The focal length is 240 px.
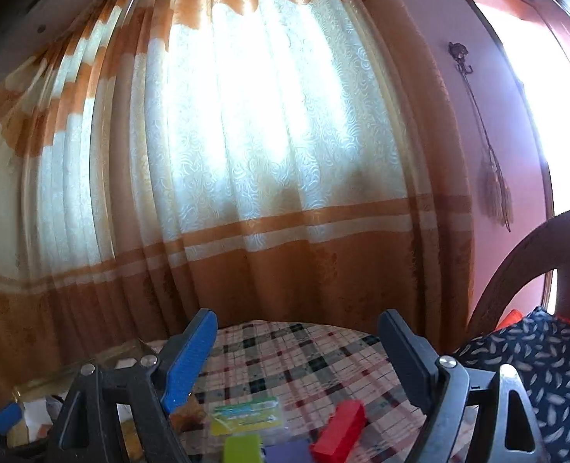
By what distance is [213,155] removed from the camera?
546mm

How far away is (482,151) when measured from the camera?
462 millimetres

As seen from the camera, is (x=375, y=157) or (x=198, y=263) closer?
(x=375, y=157)

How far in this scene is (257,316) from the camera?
21.66 inches

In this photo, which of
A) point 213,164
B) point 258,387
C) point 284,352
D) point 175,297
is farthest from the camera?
point 175,297

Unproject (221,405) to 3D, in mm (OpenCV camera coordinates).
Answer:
(-79, 206, 223)

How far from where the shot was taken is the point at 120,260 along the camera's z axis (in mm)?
551

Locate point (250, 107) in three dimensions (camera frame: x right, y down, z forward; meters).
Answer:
(-0.082, -0.285, 0.494)

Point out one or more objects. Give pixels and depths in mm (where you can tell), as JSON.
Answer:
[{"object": "pink painted wall", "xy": [500, 108]}, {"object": "red block", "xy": [339, 432], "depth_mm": 134}]

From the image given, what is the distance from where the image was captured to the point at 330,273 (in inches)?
18.36

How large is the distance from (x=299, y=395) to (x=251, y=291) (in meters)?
0.353

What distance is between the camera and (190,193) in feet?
1.718

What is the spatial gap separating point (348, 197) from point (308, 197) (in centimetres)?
10.8

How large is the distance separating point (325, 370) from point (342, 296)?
0.767 feet

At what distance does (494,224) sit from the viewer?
465 mm

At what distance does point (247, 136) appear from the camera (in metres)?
0.502

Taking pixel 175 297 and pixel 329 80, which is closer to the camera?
pixel 329 80

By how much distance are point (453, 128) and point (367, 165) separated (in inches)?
8.34
